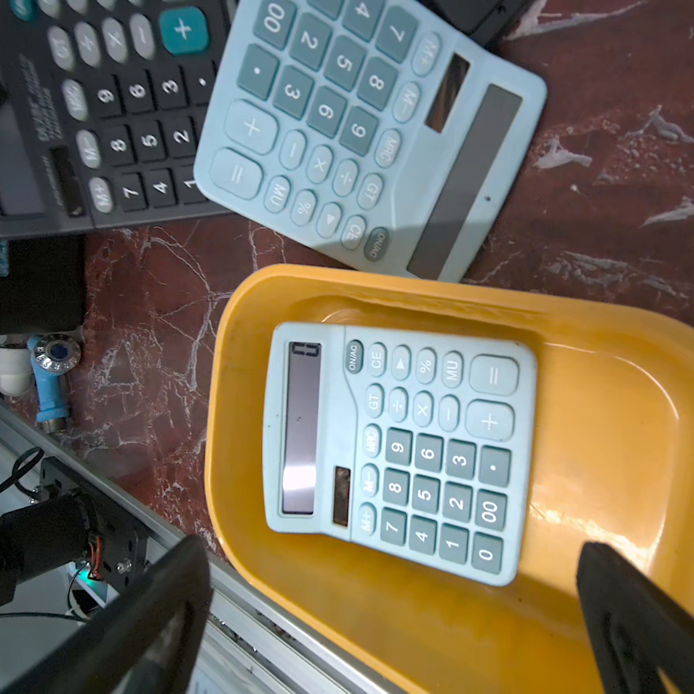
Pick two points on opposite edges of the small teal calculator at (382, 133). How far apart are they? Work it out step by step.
Physical size ~ 15.0 cm
Endpoints: (222, 58), (508, 192)
Apparent size = sqrt((508 - 222)**2 + (192 - 58)**2) = 316 px
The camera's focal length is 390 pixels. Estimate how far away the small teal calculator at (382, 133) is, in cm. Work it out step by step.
Depth = focal length * physical size / apparent size = 390 * 15.0 / 316 = 18.5 cm
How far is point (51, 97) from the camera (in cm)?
19.9
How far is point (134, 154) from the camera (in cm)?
20.8
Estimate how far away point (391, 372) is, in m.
0.211
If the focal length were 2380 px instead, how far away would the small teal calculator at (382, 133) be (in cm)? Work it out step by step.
Depth = focal length * physical size / apparent size = 2380 * 15.0 / 316 = 113.0 cm
